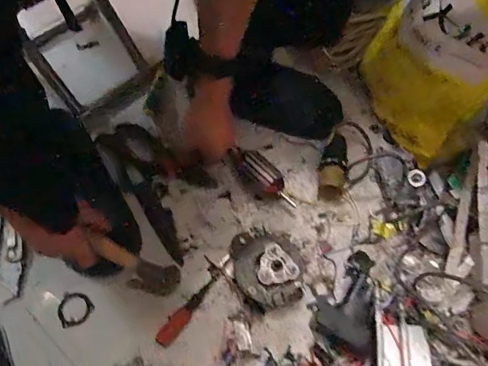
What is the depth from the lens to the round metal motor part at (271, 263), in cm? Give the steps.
Edges: (265, 228), (265, 310)
Actual size across the line of sight: about 12.0 cm
Apparent size = 310 - 228 = 82 px
Focal length: about 410 px
Depth = focal length * actual size / apparent size = 410 * 12.0 / 82 = 60.0 cm
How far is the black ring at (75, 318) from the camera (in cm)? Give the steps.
Edges: (57, 309), (94, 309)
Actual size across the line of sight: about 5.3 cm
Apparent size = 94 - 57 = 37 px
Depth = focal length * actual size / apparent size = 410 * 5.3 / 37 = 58.7 cm
